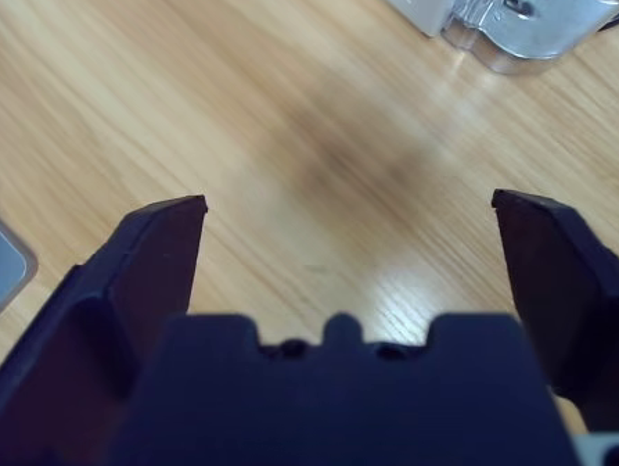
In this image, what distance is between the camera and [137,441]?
0.048 m

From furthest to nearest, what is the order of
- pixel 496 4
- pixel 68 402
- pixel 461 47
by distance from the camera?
pixel 461 47, pixel 496 4, pixel 68 402

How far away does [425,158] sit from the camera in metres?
0.246

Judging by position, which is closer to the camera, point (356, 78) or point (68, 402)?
point (68, 402)

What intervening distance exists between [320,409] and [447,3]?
0.732 ft

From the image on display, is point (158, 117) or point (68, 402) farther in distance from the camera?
point (158, 117)

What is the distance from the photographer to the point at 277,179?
25.6cm

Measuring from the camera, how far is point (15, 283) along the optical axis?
10.40 inches

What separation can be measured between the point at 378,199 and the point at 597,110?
0.143 metres

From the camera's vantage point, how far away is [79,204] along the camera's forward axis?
0.268 meters

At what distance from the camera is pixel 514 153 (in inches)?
9.45

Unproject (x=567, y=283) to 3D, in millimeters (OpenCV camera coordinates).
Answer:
(55, 11, 84)

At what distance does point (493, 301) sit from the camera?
0.793ft

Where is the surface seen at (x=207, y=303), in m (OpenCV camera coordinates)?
(-0.063, 0.043, 0.260)

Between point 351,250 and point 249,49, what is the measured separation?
14.1cm

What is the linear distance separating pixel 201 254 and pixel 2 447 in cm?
20.4

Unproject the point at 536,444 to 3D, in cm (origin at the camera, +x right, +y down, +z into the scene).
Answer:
(2.4, 2.3, 4.3)

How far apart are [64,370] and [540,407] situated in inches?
2.83

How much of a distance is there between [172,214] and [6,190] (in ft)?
0.764

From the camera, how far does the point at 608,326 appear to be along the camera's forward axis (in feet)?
0.240

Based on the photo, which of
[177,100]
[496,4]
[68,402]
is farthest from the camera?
[177,100]

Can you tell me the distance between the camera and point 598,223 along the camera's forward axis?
234mm

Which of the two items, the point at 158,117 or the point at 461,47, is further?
the point at 158,117
